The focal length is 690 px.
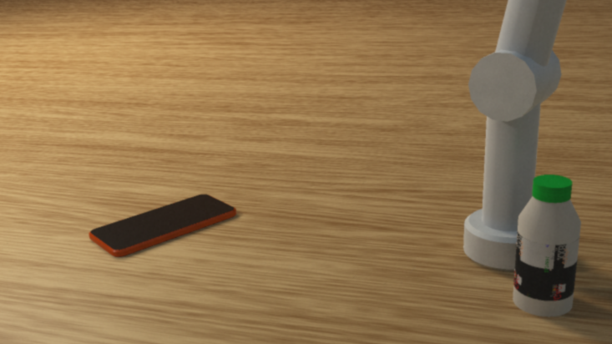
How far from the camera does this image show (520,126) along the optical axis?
61.4 cm

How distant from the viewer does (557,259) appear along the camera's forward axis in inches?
21.91

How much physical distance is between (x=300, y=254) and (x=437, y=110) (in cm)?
55.6

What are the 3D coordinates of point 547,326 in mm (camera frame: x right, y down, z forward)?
(197, 126, 563)

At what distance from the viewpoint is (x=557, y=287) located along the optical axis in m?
0.57

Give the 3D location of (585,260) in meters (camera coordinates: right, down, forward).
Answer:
(0.268, 0.084, 0.663)

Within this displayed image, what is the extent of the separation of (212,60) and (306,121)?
0.60m

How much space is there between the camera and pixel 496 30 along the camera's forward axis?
1.88 m

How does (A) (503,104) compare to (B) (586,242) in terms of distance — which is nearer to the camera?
(A) (503,104)

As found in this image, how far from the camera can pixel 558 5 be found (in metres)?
0.57

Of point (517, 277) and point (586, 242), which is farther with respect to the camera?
point (586, 242)

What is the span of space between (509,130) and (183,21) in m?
1.89

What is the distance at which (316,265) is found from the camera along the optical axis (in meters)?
0.68

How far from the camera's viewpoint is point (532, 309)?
0.58 metres

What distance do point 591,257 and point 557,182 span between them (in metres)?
0.15

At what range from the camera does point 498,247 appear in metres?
0.64
